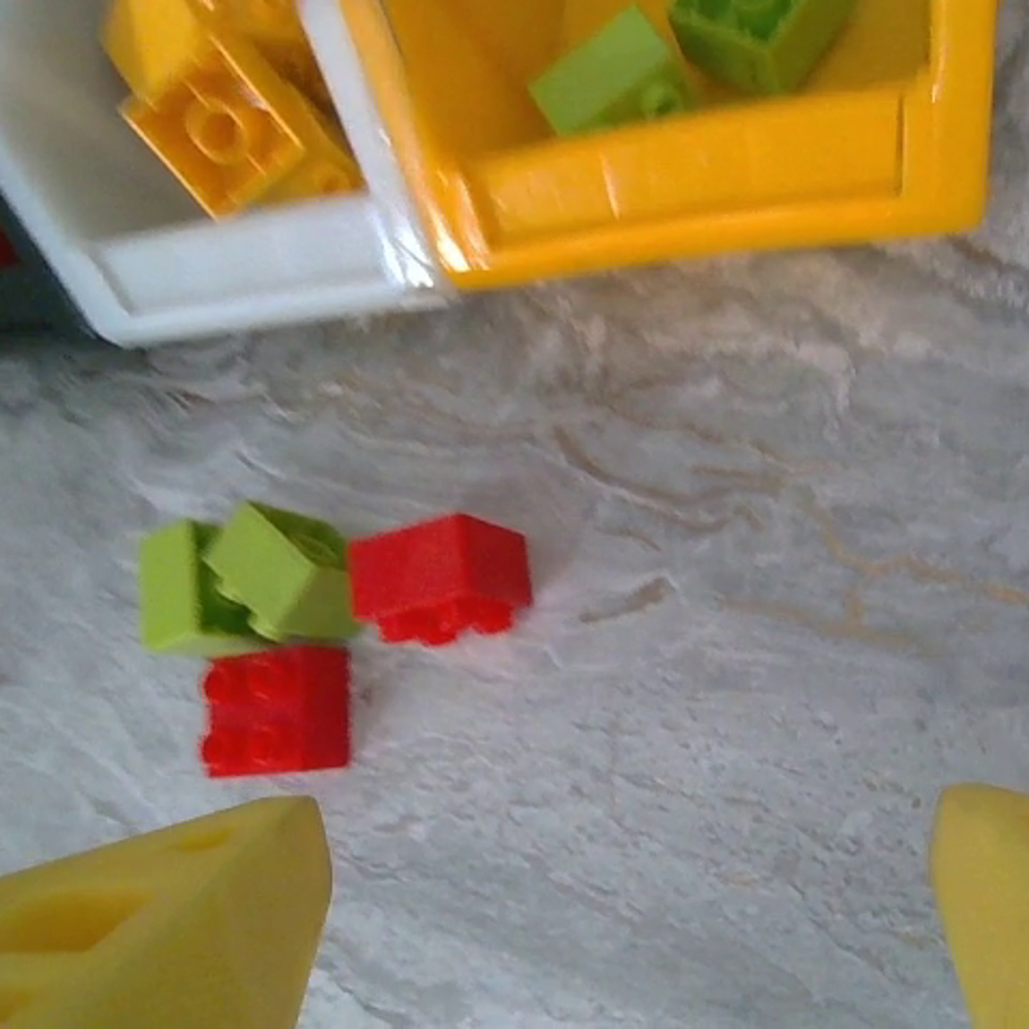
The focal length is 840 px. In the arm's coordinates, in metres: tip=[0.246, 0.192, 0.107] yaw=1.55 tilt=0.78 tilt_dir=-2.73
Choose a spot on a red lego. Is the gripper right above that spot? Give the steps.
Red lego: pixel (434, 579)
Where the gripper would land: (801, 781)
Error right in the image ≈ -0.072 m
Error up in the image ≈ 0.045 m
Image right, in the arm's axes = (cos(yaw), sin(yaw)) = (cos(1.55), sin(1.55)) = (0.021, 1.000)
Image up, in the arm's axes = (-sin(yaw), cos(yaw)) = (-1.000, 0.021)
Move = error right × image right + error up × image up = -0.072 × (0.021, 1.000) + 0.045 × (-1.000, 0.021) = (-0.047, -0.071) m
Target = tip + move = (0.246, 0.192) + (-0.047, -0.071) = (0.199, 0.121) m
Distance to move = √((-0.047)² + (-0.071)²) = 0.085 m
Lined up (within 0.02 m)? 0.085 ≥ 0.02, so no
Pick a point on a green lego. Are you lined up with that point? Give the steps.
Green lego: pixel (624, 76)
Where the gripper would land: (801, 781)
Error right in the image ≈ -0.021 m
Error up in the image ≈ 0.155 m
Image right, in the arm's axes = (cos(yaw), sin(yaw)) = (cos(1.55), sin(1.55)) = (0.021, 1.000)
Image up, in the arm's axes = (-sin(yaw), cos(yaw)) = (-1.000, 0.021)
Move = error right × image right + error up × image up = -0.021 × (0.021, 1.000) + 0.155 × (-1.000, 0.021) = (-0.155, -0.018) m
Target = tip + move = (0.246, 0.192) + (-0.155, -0.018) = (0.091, 0.174) m
Distance to move = √((-0.155)² + (-0.018)²) = 0.156 m
Lined up (within 0.02 m)? 0.156 ≥ 0.02, so no
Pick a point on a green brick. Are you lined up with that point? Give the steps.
Green brick: pixel (277, 562)
Where the gripper would land: (801, 781)
Error right in the image ≈ -0.117 m
Error up in the image ≈ 0.052 m
Image right, in the arm's axes = (cos(yaw), sin(yaw)) = (cos(1.55), sin(1.55)) = (0.021, 1.000)
Image up, in the arm's axes = (-sin(yaw), cos(yaw)) = (-1.000, 0.021)
Move = error right × image right + error up × image up = -0.117 × (0.021, 1.000) + 0.052 × (-1.000, 0.021) = (-0.054, -0.116) m
Target = tip + move = (0.246, 0.192) + (-0.054, -0.116) = (0.192, 0.076) m
Distance to move = √((-0.054)² + (-0.116)²) = 0.128 m
Lined up (within 0.02 m)? 0.128 ≥ 0.02, so no
